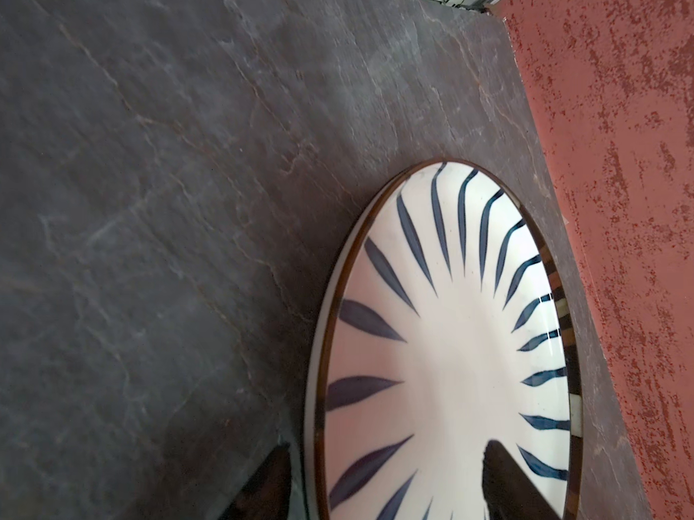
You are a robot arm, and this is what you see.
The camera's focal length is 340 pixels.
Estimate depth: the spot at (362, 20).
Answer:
18.9 cm.
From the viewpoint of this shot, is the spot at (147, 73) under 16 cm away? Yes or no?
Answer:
Yes.
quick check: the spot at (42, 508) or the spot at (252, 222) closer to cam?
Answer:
The spot at (42, 508).
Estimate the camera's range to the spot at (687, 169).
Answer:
26.7 cm.
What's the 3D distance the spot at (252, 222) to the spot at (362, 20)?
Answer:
13.0 cm.
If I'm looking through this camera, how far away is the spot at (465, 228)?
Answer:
17.6 cm.
